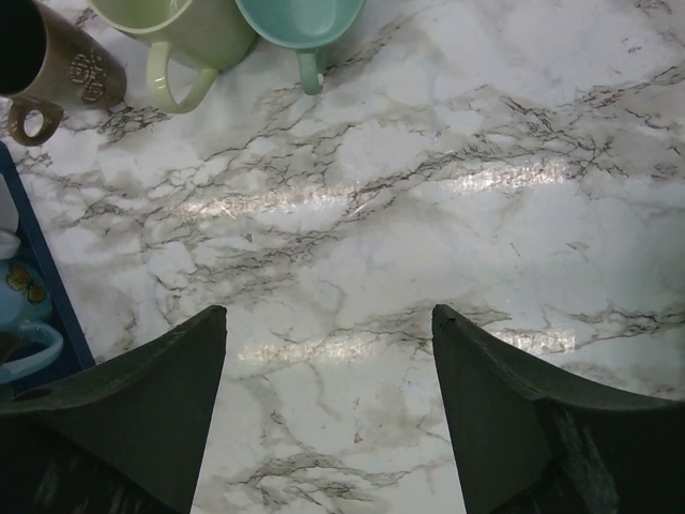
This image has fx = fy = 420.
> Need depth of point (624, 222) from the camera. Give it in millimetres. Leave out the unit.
283
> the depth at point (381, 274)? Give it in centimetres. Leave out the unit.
32.0
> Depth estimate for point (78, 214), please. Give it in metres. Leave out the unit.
0.367
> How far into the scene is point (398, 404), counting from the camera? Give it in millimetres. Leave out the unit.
328
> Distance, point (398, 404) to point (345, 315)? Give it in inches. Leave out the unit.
3.2
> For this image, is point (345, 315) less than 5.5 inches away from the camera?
no
